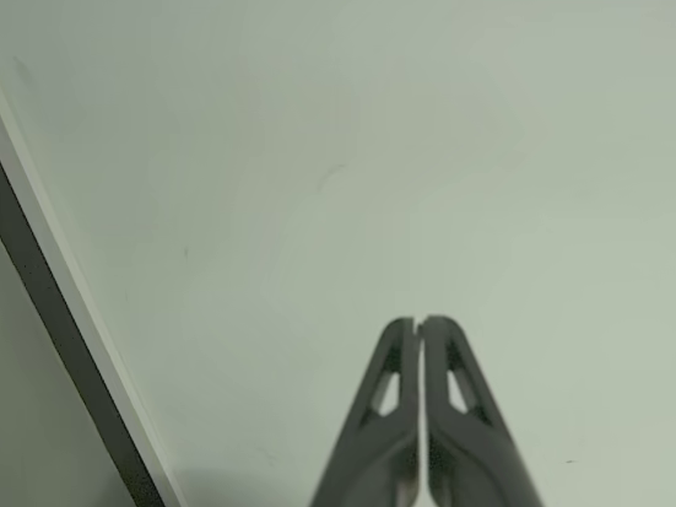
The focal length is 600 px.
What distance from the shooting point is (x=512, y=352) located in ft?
2.14

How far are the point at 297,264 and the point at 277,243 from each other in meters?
0.03

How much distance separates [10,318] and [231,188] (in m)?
0.29

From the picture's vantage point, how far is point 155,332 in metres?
0.72

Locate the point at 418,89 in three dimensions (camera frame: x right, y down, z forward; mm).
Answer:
(74, -149, 544)

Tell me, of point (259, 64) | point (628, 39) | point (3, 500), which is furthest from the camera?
point (3, 500)

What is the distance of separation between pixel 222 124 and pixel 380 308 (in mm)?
248

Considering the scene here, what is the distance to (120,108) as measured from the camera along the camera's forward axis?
23.74 inches

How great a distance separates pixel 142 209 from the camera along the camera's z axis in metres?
0.65

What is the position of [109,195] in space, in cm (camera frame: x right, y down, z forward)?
(-23.3, -5.9, 64.9)

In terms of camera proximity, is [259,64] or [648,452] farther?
[648,452]

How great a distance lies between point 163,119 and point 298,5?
0.17 metres

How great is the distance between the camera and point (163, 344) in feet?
2.38

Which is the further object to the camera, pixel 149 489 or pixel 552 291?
pixel 149 489

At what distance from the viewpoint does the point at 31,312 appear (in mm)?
715

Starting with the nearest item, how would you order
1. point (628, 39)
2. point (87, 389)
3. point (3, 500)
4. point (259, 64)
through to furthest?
point (628, 39)
point (259, 64)
point (3, 500)
point (87, 389)

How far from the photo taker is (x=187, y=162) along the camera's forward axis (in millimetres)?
617

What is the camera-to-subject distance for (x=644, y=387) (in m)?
0.64

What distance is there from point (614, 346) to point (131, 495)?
675 mm

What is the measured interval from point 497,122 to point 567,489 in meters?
0.49

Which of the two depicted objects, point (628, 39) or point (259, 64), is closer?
point (628, 39)

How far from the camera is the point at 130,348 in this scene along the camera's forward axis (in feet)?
2.42

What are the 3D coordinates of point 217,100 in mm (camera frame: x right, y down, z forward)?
(-110, -143, 582)
